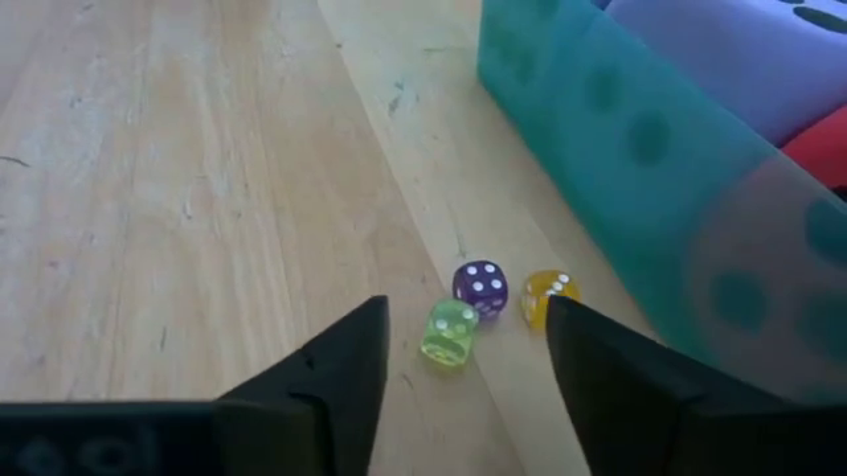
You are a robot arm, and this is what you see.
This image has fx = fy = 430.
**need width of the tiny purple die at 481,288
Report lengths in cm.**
1.8 centimeters

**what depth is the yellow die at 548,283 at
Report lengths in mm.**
134 millimeters

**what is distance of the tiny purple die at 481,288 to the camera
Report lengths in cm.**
12.8 centimeters

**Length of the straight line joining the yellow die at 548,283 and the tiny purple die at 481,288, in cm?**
2.3 centimeters

